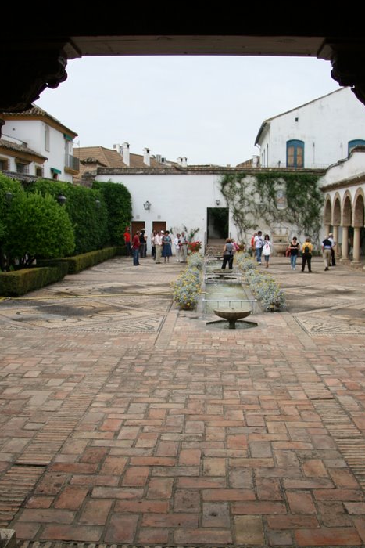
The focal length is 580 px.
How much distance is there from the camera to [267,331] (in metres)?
11.8

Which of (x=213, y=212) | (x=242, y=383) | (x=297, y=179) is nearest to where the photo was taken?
(x=242, y=383)

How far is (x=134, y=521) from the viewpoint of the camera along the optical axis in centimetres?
432

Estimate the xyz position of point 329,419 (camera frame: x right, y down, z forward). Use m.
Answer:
(1.66, 1.63, 6.51)

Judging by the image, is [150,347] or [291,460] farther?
[150,347]

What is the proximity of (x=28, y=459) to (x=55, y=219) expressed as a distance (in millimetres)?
14396

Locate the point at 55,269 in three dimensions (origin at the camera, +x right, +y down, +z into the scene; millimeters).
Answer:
(-4505, -146, 20738)

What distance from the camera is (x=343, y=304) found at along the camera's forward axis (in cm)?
1567

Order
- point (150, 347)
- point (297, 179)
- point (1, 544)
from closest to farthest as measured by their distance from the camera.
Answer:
point (1, 544) → point (150, 347) → point (297, 179)

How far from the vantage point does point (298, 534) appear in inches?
163

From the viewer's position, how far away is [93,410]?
6851 millimetres

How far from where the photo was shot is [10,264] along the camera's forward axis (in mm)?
20388

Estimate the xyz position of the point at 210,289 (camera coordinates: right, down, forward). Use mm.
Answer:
(959, 523, 19858)

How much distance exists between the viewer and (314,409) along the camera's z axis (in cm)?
682

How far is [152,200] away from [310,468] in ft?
107

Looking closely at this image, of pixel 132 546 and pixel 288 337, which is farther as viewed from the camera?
pixel 288 337

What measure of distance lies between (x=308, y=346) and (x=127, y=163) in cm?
4121

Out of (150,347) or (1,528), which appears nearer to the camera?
(1,528)

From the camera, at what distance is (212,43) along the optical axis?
10.9ft

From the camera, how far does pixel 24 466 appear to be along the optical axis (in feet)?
17.5

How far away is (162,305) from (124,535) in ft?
37.6

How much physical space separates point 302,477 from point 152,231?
32682mm

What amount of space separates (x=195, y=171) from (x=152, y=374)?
95.8 feet
